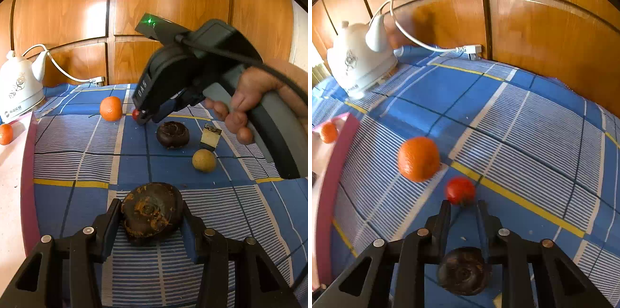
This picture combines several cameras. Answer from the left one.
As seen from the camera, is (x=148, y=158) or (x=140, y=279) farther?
(x=148, y=158)

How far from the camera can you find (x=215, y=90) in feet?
0.350

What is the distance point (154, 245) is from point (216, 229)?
57mm

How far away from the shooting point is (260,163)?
0.185 meters

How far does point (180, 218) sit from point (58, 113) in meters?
0.283

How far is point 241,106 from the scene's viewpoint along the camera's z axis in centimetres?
8.7

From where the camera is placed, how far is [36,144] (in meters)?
0.166

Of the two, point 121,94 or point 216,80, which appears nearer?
point 216,80

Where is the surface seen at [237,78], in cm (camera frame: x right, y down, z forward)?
(6.2, -5.7, 8.4)

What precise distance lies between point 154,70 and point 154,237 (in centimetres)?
11.6

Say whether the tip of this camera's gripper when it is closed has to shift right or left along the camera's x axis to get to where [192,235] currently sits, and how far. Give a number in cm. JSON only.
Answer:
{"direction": "right", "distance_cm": 2.7}

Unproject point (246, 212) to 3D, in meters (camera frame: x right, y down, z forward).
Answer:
(0.098, 0.059, 0.120)

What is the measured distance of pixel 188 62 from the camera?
0.081m

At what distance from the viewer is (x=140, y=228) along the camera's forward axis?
0.087m

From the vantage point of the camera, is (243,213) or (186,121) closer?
(243,213)

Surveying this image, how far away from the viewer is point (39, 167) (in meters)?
0.136

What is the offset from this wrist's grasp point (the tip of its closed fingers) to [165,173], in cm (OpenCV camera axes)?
(1.8, -2.4, 2.6)

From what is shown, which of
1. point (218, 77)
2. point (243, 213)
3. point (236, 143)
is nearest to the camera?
point (218, 77)

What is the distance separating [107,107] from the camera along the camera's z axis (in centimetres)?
20.6

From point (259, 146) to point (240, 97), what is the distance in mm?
39

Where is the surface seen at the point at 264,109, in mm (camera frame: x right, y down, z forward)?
(78, -33, 77)

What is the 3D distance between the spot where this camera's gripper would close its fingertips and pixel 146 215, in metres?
0.035

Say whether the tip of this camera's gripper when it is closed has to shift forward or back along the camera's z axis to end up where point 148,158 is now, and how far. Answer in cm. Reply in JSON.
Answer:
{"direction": "forward", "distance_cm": 4.1}

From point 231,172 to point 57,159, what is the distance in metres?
0.217

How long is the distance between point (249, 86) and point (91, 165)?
16.1cm

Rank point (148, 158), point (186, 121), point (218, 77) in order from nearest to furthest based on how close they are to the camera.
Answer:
1. point (218, 77)
2. point (148, 158)
3. point (186, 121)

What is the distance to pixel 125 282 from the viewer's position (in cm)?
6.8
